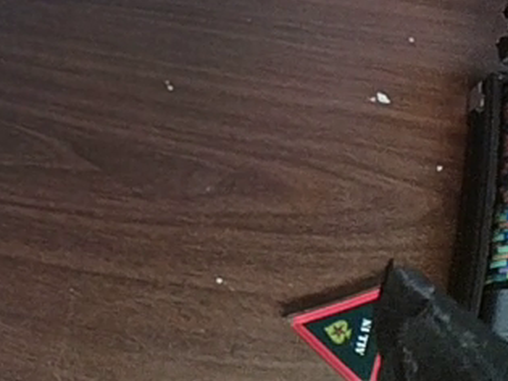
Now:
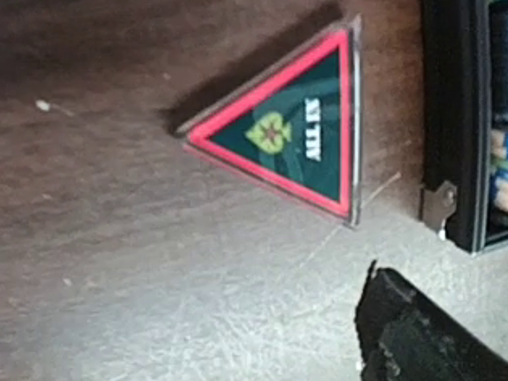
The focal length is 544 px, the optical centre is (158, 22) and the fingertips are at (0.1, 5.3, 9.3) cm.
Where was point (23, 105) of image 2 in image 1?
[208, 277]
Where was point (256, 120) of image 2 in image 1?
[332, 322]
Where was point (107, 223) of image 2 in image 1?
[230, 356]
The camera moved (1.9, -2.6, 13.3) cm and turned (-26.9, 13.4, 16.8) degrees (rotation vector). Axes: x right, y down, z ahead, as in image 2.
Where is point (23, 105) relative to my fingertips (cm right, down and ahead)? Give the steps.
Match in image 1: (208, 277)
Lens distortion: too large to triangulate
Estimated depth ≈ 15.5 cm
Right of the camera ≈ -4.0 cm
Down from the camera ≈ 2.4 cm
Offset = (right, down, depth) − fingertips = (-4.0, 2.4, 15.5) − (0.1, 5.3, 9.3) = (-4.1, -2.9, 6.2) cm
Would the fingertips close on that exact spot? no
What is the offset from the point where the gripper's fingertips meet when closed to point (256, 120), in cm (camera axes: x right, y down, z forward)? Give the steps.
Match in image 1: (332, 322)
Lens distortion: too large to triangulate
Estimated depth ≈ 16.2 cm
Right of the camera = (x − centre x) × depth ÷ focal length = (256 − 158) × 16.2 ÷ 544 = 2.9 cm
Down from the camera = (y − centre y) × depth ÷ focal length = (120 − 22) × 16.2 ÷ 544 = 2.9 cm
Offset = (right, down, depth) − fingertips = (2.9, 2.9, 16.2) − (0.1, 5.3, 9.3) = (2.8, -2.4, 6.9) cm
Would the fingertips close on that exact spot? no
